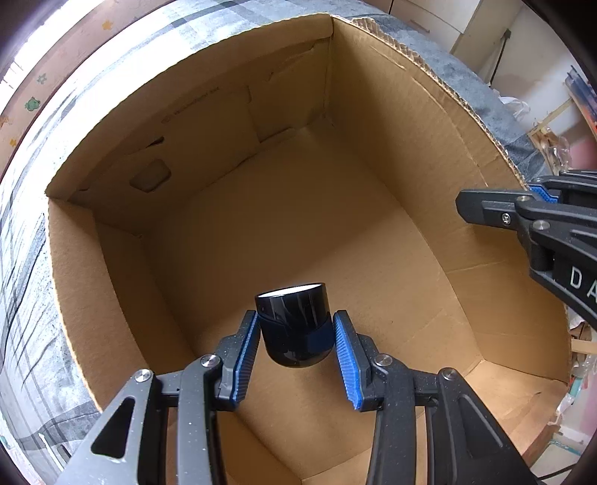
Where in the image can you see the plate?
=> not in the image
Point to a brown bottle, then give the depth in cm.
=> not found
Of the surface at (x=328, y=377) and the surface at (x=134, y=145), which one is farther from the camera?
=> the surface at (x=328, y=377)
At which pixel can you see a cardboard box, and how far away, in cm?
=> (x=373, y=242), 17 centimeters
